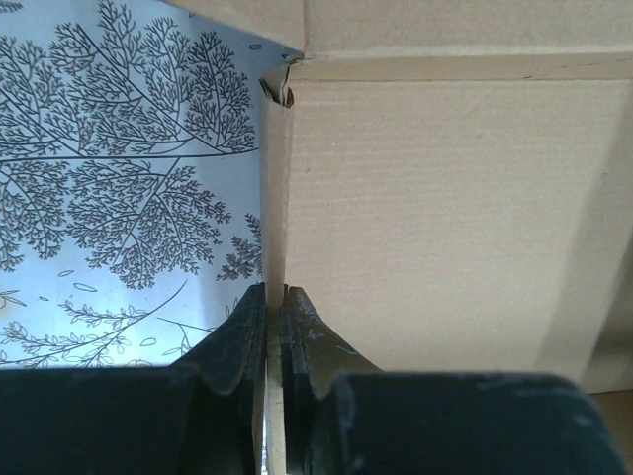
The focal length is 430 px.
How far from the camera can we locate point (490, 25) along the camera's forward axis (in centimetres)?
11.2

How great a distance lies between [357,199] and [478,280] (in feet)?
0.274

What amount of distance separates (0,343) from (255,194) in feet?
0.401

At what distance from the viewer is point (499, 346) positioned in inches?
9.61

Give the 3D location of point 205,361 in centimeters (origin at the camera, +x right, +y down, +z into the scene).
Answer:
(-2.1, 2.3, 7.8)

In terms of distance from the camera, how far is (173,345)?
0.638 ft

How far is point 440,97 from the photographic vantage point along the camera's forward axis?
0.574 feet

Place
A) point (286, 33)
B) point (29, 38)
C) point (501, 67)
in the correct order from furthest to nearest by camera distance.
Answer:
point (501, 67) > point (29, 38) > point (286, 33)

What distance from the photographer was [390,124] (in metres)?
0.174

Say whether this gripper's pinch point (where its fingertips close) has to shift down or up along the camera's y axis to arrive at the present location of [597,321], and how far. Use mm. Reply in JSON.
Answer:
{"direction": "down", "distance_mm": 27}

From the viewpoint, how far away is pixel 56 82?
0.139 m

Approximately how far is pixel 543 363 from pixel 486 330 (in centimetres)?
5.2

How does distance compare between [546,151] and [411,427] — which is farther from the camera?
[546,151]

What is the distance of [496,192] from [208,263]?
0.135 meters

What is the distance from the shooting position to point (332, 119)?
0.166 metres

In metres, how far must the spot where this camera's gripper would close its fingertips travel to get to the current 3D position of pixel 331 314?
0.062

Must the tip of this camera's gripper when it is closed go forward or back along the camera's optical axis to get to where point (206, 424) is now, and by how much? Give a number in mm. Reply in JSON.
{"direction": "back", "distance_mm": 107}

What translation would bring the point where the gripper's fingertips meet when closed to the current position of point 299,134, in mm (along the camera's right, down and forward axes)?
(6, -60, 17)

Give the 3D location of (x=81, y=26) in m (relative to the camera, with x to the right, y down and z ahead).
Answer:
(-0.078, -0.071, 0.136)

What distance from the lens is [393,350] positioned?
0.225 m

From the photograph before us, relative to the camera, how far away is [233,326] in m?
0.099

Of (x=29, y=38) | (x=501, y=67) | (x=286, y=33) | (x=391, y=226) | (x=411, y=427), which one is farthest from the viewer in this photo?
(x=391, y=226)

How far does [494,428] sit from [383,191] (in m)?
0.158

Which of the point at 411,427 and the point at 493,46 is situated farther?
the point at 493,46

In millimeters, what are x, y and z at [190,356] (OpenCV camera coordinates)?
(-25, 23, 82)

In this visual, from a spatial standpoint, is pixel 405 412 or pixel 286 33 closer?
pixel 405 412

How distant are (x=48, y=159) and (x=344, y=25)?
11.5 cm
